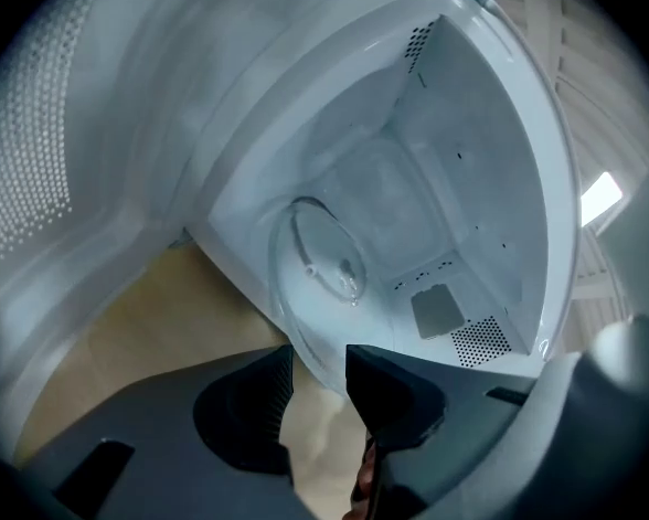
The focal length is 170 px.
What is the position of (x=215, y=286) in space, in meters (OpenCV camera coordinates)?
(-0.094, 0.023, 0.128)

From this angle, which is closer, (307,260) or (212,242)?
(212,242)

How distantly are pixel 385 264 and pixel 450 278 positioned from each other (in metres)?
0.132

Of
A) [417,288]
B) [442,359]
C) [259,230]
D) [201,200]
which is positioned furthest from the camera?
[417,288]

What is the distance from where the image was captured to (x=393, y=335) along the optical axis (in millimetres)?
257

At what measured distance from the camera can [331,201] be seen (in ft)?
0.999

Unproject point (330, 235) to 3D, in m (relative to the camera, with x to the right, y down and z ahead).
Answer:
(0.010, -0.038, 0.260)

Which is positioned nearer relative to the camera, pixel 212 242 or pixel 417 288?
pixel 212 242

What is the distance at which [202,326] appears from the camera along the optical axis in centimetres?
10.4

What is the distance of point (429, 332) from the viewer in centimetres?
21.9

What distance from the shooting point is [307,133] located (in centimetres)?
13.5

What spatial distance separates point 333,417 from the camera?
0.482 feet

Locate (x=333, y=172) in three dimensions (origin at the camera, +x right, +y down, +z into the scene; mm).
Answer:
(17, -156, 280)

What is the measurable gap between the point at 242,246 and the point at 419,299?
305 millimetres

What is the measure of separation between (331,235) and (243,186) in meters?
0.178

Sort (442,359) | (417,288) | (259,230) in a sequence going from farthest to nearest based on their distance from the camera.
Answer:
1. (417,288)
2. (442,359)
3. (259,230)

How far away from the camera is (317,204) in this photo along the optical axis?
0.902 ft

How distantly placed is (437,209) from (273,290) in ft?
1.046

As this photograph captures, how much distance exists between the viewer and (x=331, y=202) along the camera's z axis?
0.305 metres

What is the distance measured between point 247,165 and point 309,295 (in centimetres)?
11.8

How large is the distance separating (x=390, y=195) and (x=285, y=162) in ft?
0.696

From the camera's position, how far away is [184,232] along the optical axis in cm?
9.8

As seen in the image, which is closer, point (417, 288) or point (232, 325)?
point (232, 325)
